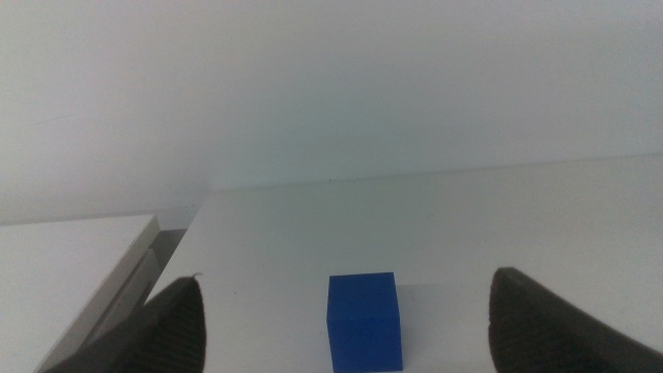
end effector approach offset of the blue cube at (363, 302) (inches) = 6.8
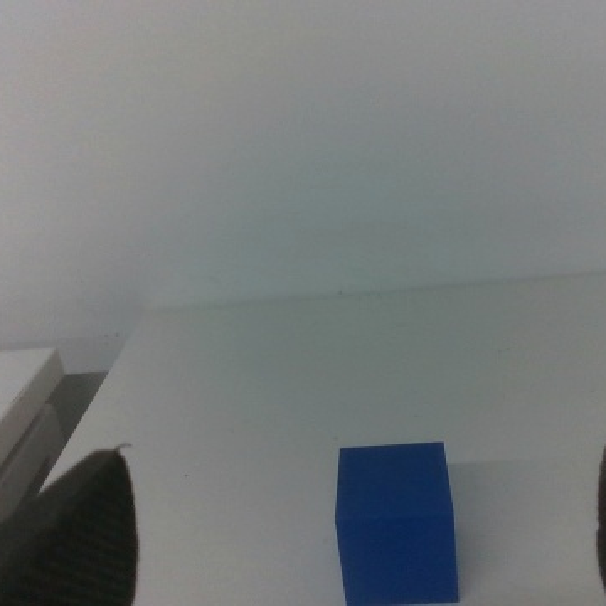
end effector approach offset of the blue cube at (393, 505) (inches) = 6.4
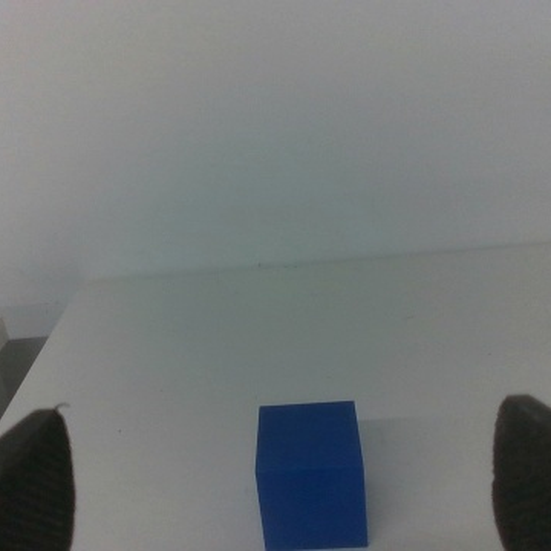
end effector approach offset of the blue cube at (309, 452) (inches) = 6.6
